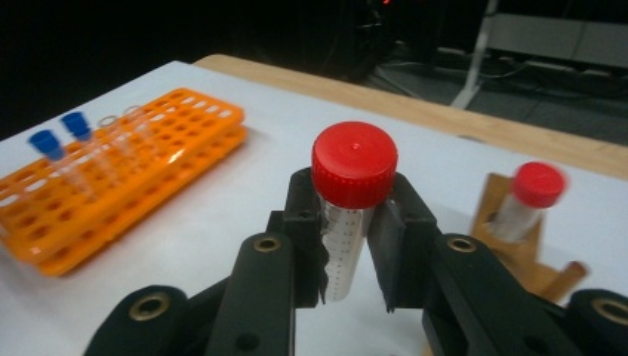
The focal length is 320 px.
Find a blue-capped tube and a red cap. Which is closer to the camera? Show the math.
Blue-capped tube: at (42, 140), depth ≈ 23.0 cm
Red cap: at (354, 150), depth ≈ 7.8 cm
Depths: 7.8 < 23.0
Closer: red cap
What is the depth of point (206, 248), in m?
0.291
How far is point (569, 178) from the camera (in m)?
0.322
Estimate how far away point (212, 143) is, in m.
0.355
